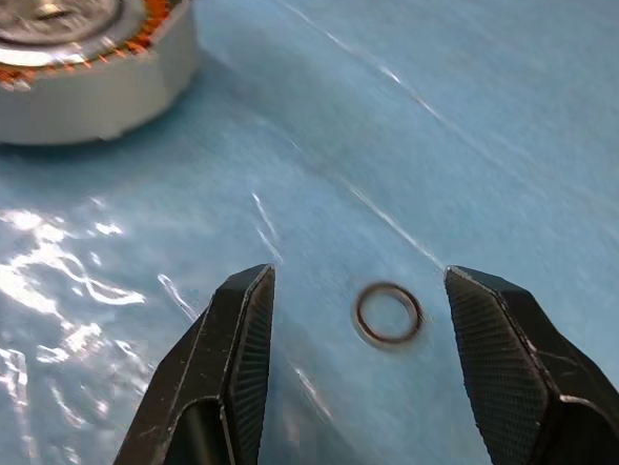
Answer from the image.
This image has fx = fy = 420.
depth from camera for the surface at 39,205 Looks like 14.8 centimeters.
How far does the surface at 206,62 lie from the point of view of this shot? Somewhere near 19.9 centimeters.
How far off is the surface at 527,32 from whoever took this picture? Approximately 25.0 centimeters.
distance camera the surface at 469,233 Roughly 15.8 centimeters.
Which of the two, the surface at 200,124 or the surface at 121,197, is further from the camera? That's the surface at 200,124.
Is the gap between the camera and the surface at 151,42 smaller than 30 centimeters? Yes.
